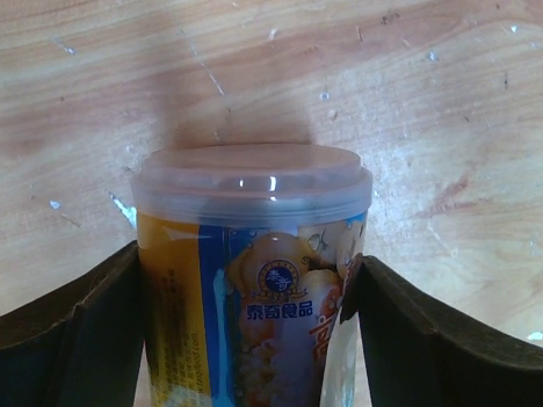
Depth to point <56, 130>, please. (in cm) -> 15.6 cm
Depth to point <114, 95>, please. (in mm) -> 154 mm
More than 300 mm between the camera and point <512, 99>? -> No
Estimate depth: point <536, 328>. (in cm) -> 18.4 cm
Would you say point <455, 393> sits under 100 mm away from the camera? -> Yes
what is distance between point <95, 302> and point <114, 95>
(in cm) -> 8.5 cm
